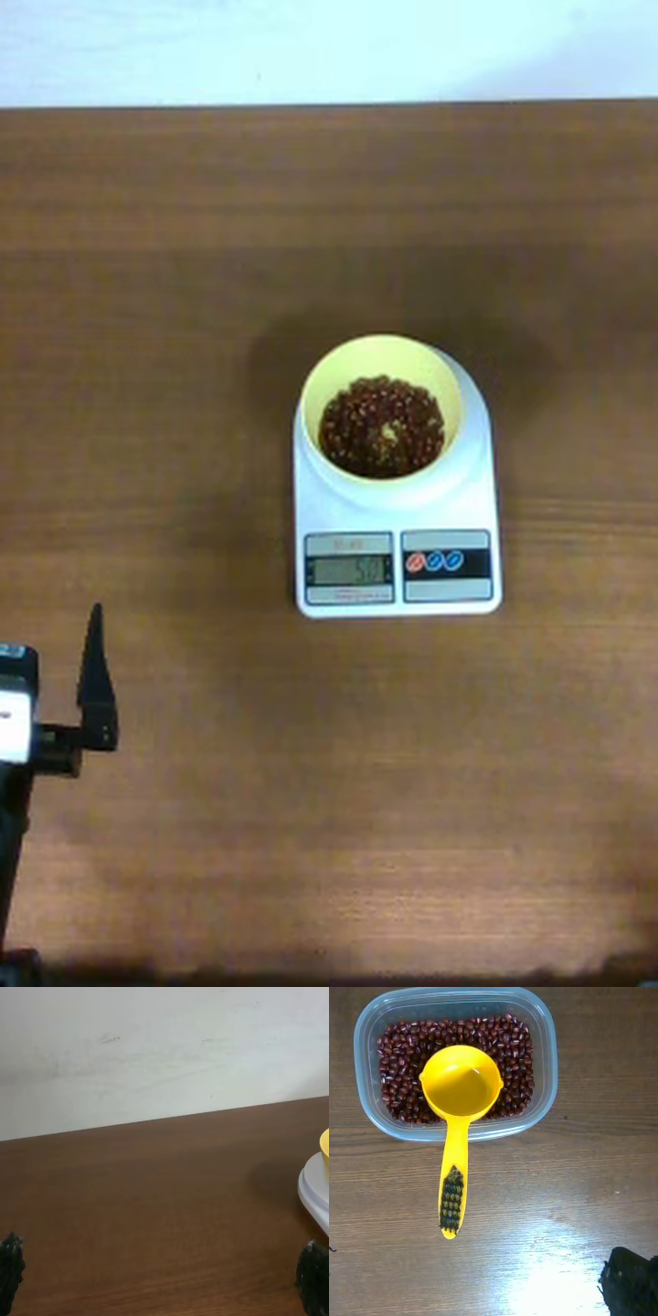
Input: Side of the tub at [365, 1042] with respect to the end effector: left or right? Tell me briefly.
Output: Left, I think.
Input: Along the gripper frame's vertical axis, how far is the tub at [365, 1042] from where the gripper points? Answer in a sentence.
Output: You need 5.3 cm up.
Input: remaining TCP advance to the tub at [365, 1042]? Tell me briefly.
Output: Around 17.0 cm to go.
